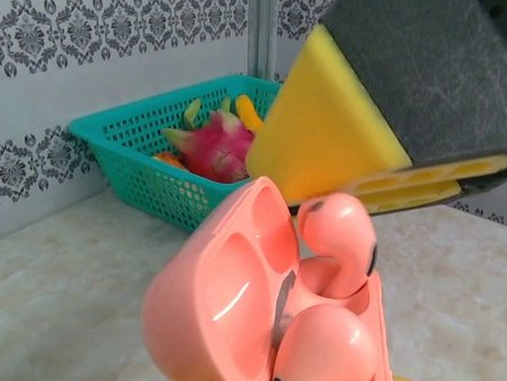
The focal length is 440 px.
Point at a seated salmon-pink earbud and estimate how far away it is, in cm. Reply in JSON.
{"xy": [325, 363], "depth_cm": 6.1}
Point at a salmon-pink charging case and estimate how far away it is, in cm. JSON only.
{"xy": [219, 306], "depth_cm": 6.3}
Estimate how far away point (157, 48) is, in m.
0.61
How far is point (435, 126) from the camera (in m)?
0.09
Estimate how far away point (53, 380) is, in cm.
36.1
